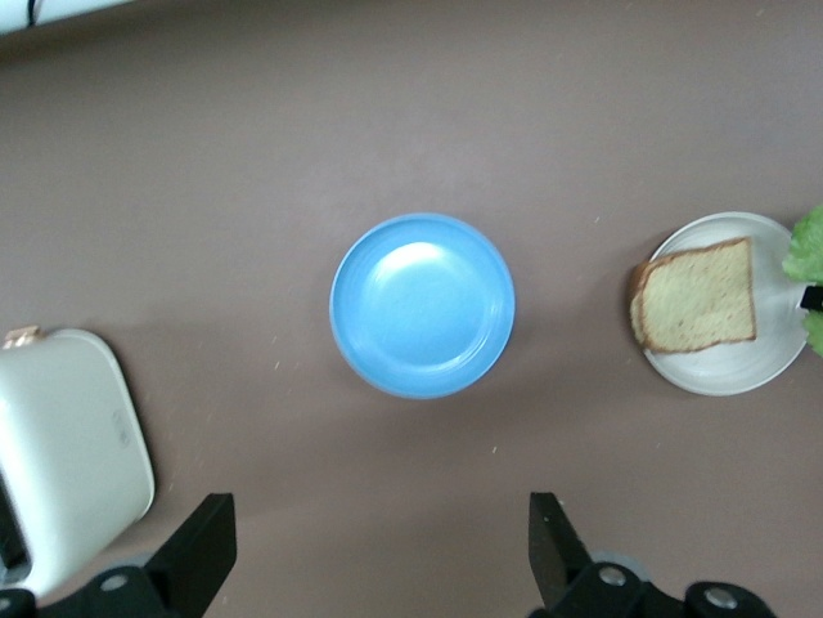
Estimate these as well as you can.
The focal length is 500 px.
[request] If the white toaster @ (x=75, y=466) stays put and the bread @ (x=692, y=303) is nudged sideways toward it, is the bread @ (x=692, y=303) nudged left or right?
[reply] Left.
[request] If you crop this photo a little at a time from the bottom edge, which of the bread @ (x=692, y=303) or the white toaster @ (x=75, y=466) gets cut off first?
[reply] The white toaster.
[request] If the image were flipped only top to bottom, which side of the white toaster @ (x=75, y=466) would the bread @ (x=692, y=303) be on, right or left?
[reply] Right.
